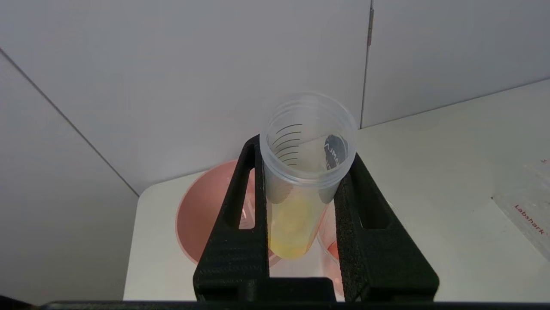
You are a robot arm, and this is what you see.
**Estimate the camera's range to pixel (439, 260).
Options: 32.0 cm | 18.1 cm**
32.0 cm

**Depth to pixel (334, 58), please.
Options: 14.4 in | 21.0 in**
14.4 in

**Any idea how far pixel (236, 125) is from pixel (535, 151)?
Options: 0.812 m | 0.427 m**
0.427 m

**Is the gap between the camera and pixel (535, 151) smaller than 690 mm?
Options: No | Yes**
Yes

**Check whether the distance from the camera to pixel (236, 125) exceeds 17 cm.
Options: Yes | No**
Yes

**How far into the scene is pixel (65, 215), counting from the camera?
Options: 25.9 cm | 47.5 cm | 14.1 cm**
47.5 cm

